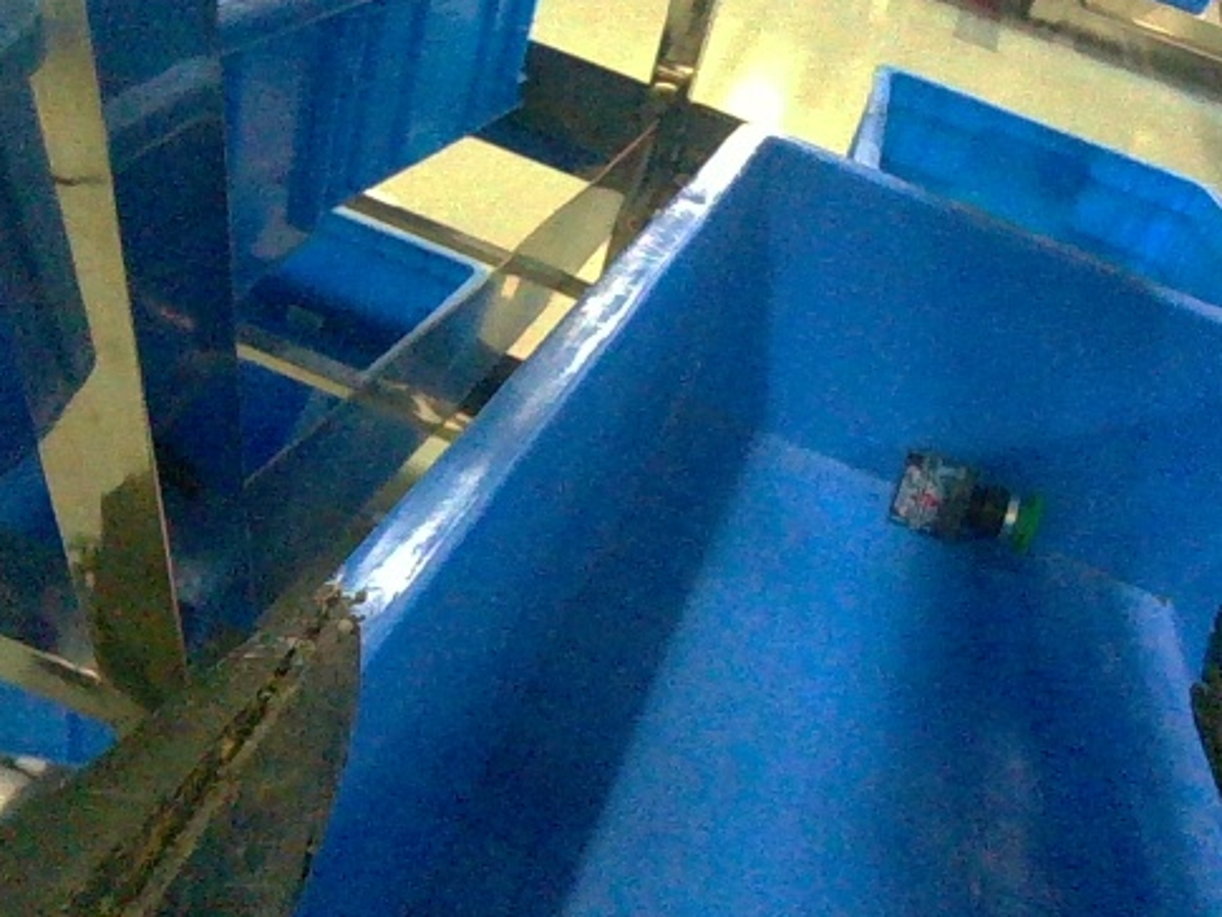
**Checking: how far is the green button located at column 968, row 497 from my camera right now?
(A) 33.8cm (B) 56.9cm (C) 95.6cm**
B

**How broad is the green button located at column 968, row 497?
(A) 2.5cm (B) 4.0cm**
B

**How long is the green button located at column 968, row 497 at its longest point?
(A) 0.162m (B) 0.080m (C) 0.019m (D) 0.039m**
B

